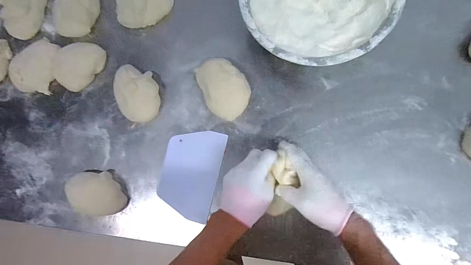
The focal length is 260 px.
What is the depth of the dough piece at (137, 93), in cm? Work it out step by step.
Opposite edges: (132, 65), (132, 121)
True size ≈ 12.4 cm
Size in the image = 121 − 65 = 56 px
Distance = focal length × true size ÷ size in the image = 260 × 12.4 ÷ 56 = 57.6 cm
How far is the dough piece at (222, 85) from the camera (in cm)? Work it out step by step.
Opposite edges: (209, 59), (237, 116)
True size ≈ 13.7 cm
Size in the image = √((237 − 209)² + (116 − 59)²) = 64 px
Distance = focal length × true size ÷ size in the image = 260 × 13.7 ÷ 64 = 55.7 cm
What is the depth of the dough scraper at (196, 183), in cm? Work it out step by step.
Opposite edges: (209, 131), (187, 219)
True size ≈ 19.5 cm
Size in the image = √((209 − 187)² + (219 − 131)²) = 91 px
Distance = focal length × true size ÷ size in the image = 260 × 19.5 ÷ 91 = 55.7 cm
